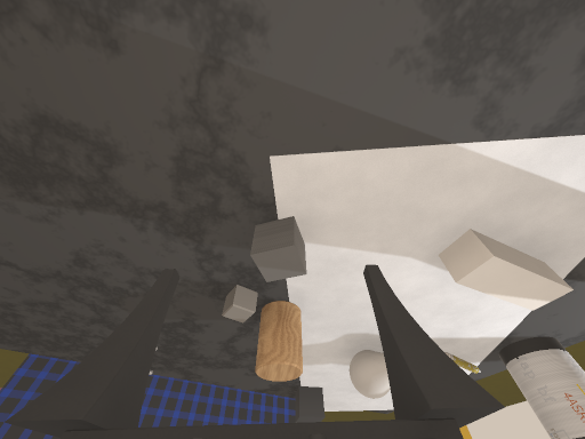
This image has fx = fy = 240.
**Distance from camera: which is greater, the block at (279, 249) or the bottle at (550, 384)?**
the bottle

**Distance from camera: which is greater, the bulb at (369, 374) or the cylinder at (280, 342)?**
the bulb

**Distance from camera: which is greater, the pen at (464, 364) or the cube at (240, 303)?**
the pen

